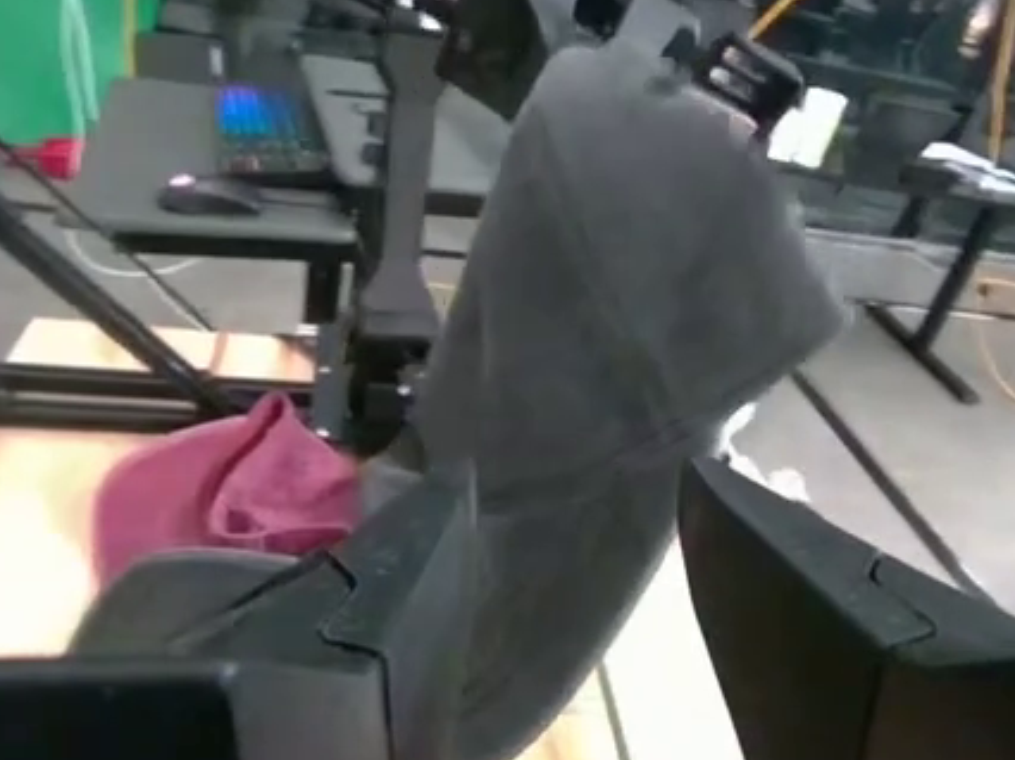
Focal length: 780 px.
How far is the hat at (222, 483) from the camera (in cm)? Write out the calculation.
Actual size ≈ 21.3 cm
Edges: (97, 503), (354, 463)
Size in the image = sqrt((354 - 97)^2 + (503 - 463)^2) = 260 px
Distance = focal length * actual size / size in the image = 780 * 21.3 / 260 = 63.9 cm
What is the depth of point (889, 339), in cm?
342.2
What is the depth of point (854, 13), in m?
3.579
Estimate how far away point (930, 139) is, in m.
3.004
